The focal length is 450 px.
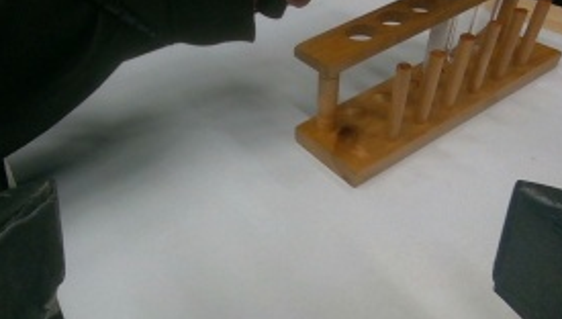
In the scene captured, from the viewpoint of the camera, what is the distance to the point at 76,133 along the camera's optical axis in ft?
1.247

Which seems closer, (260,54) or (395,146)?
(395,146)

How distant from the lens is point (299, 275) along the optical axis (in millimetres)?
268

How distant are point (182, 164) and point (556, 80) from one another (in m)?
0.323

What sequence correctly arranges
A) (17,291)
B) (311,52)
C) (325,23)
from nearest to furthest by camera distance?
1. (17,291)
2. (311,52)
3. (325,23)

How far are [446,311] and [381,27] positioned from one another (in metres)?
0.185

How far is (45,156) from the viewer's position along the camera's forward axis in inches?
14.15

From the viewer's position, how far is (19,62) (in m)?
0.239

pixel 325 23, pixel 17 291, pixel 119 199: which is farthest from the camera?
pixel 325 23

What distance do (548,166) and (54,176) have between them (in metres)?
0.367

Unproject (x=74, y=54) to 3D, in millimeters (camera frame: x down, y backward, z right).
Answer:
(-64, -257, -125)

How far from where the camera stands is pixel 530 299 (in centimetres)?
8.3

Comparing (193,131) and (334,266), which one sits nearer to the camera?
(334,266)

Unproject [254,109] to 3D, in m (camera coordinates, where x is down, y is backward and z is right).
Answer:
(-0.044, -0.395, -0.024)

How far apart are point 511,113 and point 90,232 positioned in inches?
13.22

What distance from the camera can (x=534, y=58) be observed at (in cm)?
40.4

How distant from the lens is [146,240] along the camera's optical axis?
290 millimetres

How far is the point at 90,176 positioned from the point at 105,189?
21 mm

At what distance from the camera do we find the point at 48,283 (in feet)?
0.253

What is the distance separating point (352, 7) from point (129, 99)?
0.283 metres

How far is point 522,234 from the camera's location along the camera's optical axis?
84 millimetres

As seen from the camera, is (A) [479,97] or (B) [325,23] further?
(B) [325,23]

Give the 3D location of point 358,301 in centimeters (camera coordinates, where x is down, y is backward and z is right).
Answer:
(8.0, -25.4, 4.3)
